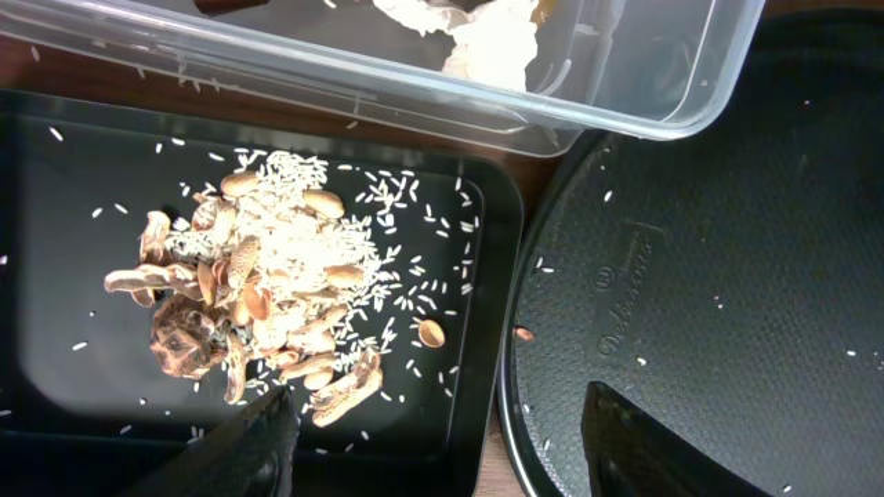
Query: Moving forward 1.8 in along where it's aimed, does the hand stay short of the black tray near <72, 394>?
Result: Yes.
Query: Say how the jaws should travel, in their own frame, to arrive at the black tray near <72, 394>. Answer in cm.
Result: 19.5 cm to the left, 9.9 cm down, 10.5 cm forward.
